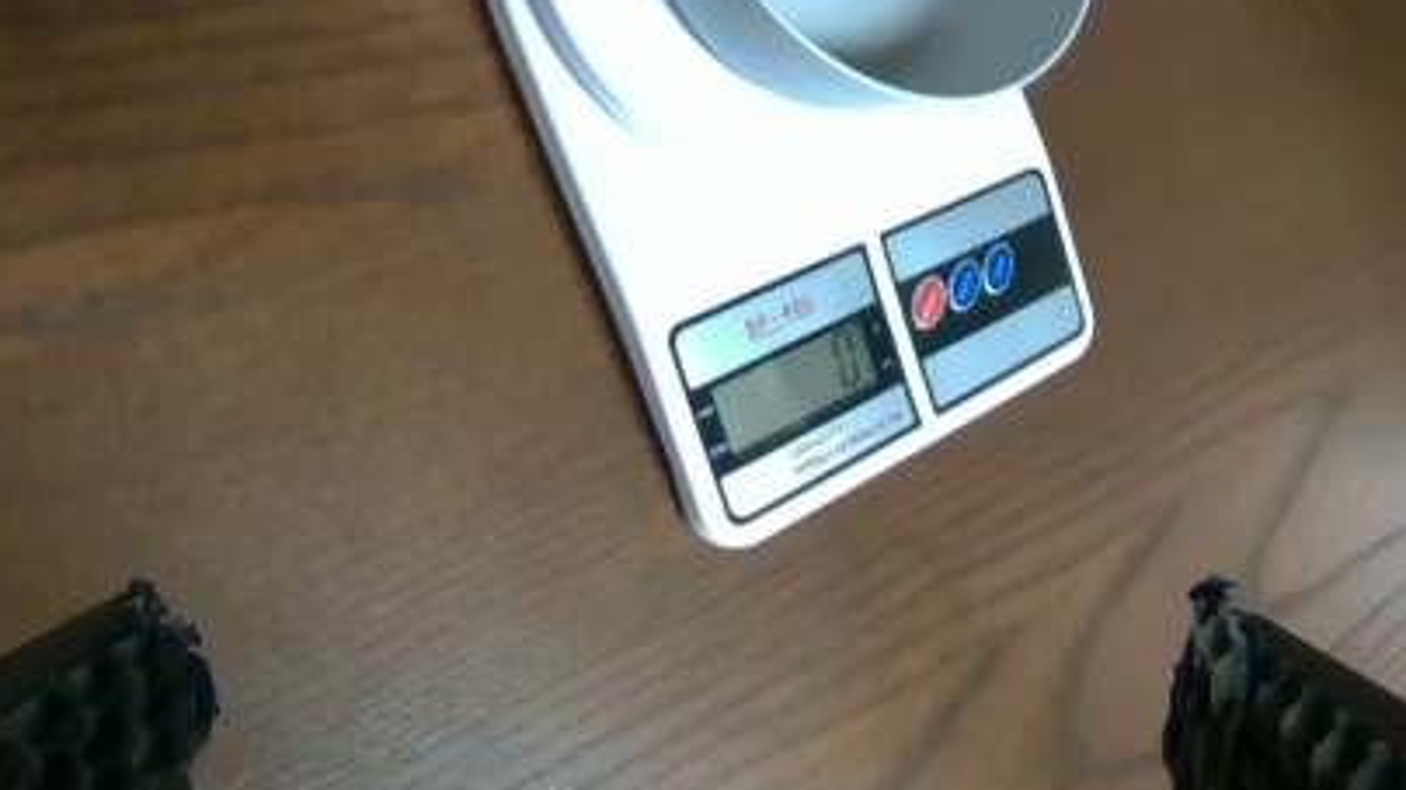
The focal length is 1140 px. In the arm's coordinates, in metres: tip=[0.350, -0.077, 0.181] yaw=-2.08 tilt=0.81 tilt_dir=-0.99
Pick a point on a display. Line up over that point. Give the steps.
Display: at (816, 374)
Where the gripper would land: (332, 593)
Gap right in the image ≈ 0.120 m
Gap up in the image ≈ 0.058 m
Image right, in the arm's axes = (cos(yaw), sin(yaw)) = (cos(-2.08), sin(-2.08)) = (-0.487, -0.873)
Image up, in the arm's axes = (-sin(yaw), cos(yaw)) = (0.873, -0.487)
Move = gap right × image right + gap up × image up = 0.120 × (-0.487, -0.873) + 0.058 × (0.873, -0.487) = (-0.008, -0.133) m
Target = tip + move = (0.350, -0.077) + (-0.008, -0.133) = (0.342, -0.210) m
Length of the move = √((-0.008)² + (-0.133)²) = 0.133 m
Lined up already (within 0.02 m)? 0.133 ≥ 0.02, so no
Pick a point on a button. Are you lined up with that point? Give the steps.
Button: at (934, 287)
Where the gripper would land: (332, 593)
Gap right in the image ≈ 0.159 m
Gap up in the image ≈ 0.086 m
Image right, in the arm's axes = (cos(yaw), sin(yaw)) = (cos(-2.08), sin(-2.08)) = (-0.487, -0.873)
Image up, in the arm's axes = (-sin(yaw), cos(yaw)) = (0.873, -0.487)
Move = gap right × image right + gap up × image up = 0.159 × (-0.487, -0.873) + 0.086 × (0.873, -0.487) = (-0.002, -0.181) m
Target = tip + move = (0.350, -0.077) + (-0.002, -0.181) = (0.348, -0.258) m
Length of the move = √((-0.002)² + (-0.181)²) = 0.181 m
Lined up (within 0.02 m)? 0.181 ≥ 0.02, so no
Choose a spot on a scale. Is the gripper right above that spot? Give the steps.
Scale: at (833, 252)
Where the gripper would land: (332, 593)
Gap right in the image ≈ 0.123 m
Gap up in the image ≈ 0.091 m
Image right, in the arm's axes = (cos(yaw), sin(yaw)) = (cos(-2.08), sin(-2.08)) = (-0.487, -0.873)
Image up, in the arm's axes = (-sin(yaw), cos(yaw)) = (0.873, -0.487)
Move = gap right × image right + gap up × image up = 0.123 × (-0.487, -0.873) + 0.091 × (0.873, -0.487) = (0.020, -0.152) m
Target = tip + move = (0.350, -0.077) + (0.020, -0.152) = (0.370, -0.229) m
Length of the move = √(0.020² + (-0.152)²) = 0.153 m
Lined up (within 0.02 m)? 0.153 ≥ 0.02, so no
